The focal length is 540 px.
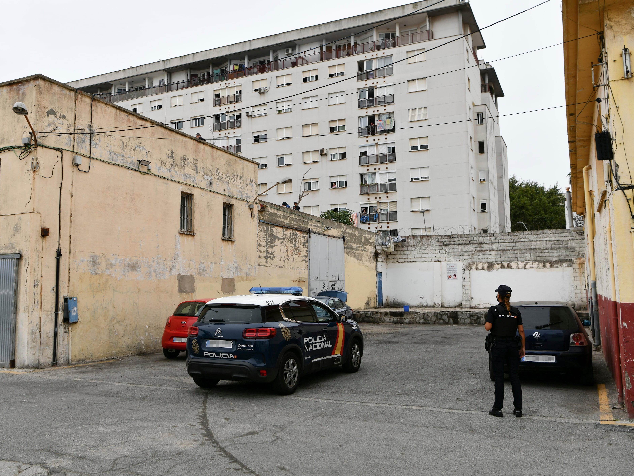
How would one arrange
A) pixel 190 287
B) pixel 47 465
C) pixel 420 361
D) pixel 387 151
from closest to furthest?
pixel 47 465
pixel 420 361
pixel 190 287
pixel 387 151

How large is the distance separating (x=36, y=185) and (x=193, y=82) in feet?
131

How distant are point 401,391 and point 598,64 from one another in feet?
19.8

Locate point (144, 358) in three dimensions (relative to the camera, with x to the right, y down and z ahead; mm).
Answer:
(-4449, 3123, 13670)

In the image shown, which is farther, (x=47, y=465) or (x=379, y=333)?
(x=379, y=333)

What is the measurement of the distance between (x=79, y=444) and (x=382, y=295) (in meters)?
27.7

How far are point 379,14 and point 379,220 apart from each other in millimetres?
15982

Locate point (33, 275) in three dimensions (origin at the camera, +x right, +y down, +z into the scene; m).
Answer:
(-6.42, 0.85, 11.87)

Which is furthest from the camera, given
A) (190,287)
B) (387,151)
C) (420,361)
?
(387,151)

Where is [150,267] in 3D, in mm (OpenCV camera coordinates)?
(-4793, 842, 15242)

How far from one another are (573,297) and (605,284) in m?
19.1

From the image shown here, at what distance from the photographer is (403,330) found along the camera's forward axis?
844 inches

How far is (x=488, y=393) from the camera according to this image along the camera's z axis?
8.76 meters

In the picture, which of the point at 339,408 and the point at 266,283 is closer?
the point at 339,408

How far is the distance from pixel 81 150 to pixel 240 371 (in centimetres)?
810

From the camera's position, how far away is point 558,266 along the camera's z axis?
2900cm

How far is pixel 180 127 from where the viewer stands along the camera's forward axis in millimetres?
49294

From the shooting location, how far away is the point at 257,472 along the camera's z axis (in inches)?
194

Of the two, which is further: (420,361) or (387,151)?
(387,151)

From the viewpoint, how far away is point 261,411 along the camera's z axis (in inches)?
296

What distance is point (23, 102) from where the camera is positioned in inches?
478

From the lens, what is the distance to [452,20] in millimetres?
40994

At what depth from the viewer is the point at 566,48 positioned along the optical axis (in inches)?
336
